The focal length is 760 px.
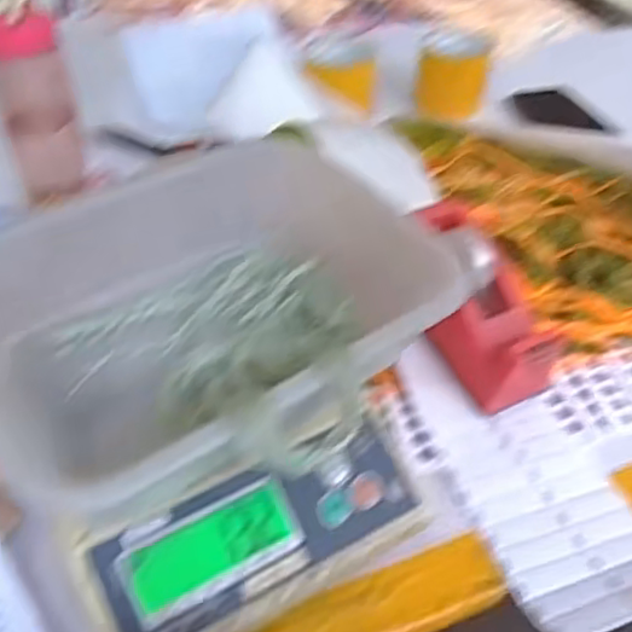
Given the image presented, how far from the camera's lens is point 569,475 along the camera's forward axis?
0.520 meters

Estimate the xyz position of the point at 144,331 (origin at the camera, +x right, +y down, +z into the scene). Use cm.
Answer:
(-11.1, 1.0, 48.8)

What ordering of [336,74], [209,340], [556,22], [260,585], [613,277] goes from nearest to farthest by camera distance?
[260,585], [209,340], [613,277], [336,74], [556,22]

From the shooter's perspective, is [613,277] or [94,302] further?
[613,277]

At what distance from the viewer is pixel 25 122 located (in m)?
0.677

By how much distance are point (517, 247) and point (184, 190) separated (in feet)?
0.921

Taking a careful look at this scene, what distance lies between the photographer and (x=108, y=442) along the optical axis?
0.416 meters

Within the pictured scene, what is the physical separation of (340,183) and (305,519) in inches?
8.53

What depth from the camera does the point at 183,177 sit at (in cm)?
51.0

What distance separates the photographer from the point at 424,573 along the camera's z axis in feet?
1.523

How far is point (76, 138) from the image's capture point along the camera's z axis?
71.2cm

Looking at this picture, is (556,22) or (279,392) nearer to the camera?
(279,392)

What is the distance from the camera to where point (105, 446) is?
41.3 cm

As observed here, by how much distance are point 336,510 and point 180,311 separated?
16.3 cm

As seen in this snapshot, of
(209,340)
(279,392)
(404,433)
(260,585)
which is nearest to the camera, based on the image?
(279,392)

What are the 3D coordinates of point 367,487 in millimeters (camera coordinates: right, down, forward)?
(31, 103, 463)

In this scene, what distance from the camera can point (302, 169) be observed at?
20.33 inches

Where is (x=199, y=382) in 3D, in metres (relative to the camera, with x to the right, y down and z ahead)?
(-0.068, 0.039, 0.446)

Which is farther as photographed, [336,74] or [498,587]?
[336,74]

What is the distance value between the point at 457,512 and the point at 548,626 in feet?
0.275

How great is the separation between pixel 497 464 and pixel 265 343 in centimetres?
18.6

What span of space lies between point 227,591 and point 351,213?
0.244m

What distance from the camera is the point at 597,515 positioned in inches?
19.70
